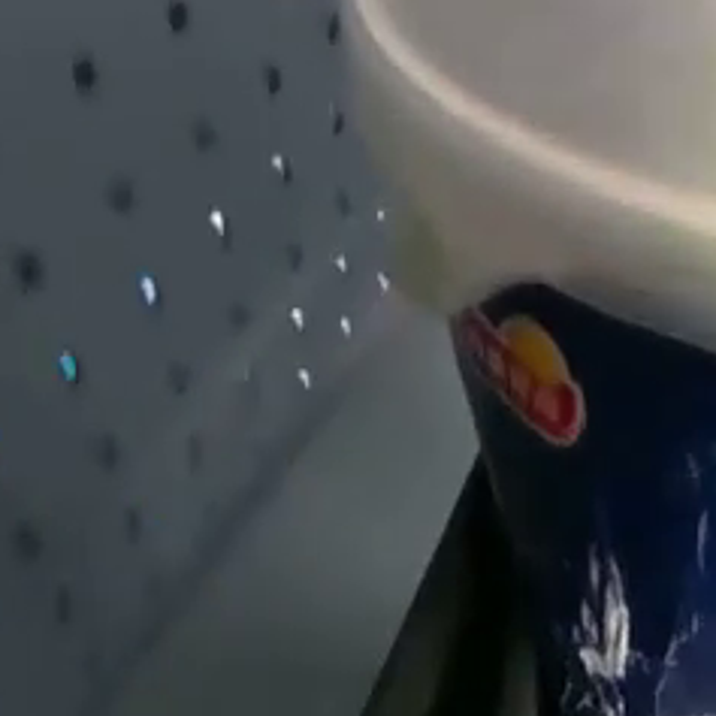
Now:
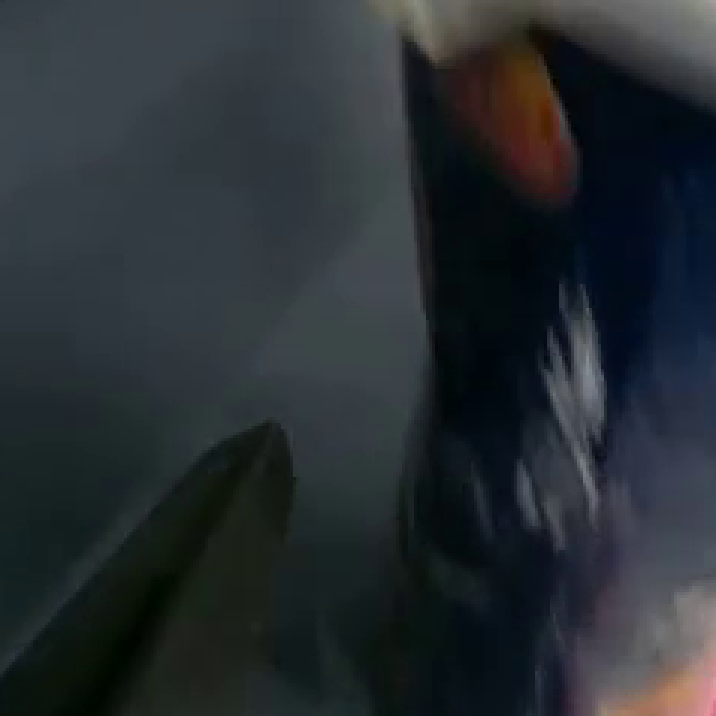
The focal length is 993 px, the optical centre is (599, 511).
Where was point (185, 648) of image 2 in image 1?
on the gripper
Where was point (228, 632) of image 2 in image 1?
on the gripper
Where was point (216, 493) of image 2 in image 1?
on the gripper
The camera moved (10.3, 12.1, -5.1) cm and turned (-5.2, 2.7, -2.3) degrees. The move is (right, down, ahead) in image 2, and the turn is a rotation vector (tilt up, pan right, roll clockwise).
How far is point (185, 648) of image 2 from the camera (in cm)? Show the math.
Same point in image 1: it moves with the camera, so can't triangulate
Depth ~ 9.2 cm
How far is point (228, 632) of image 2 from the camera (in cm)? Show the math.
Same point in image 1: it moves with the camera, so can't triangulate
Depth ~ 10.2 cm
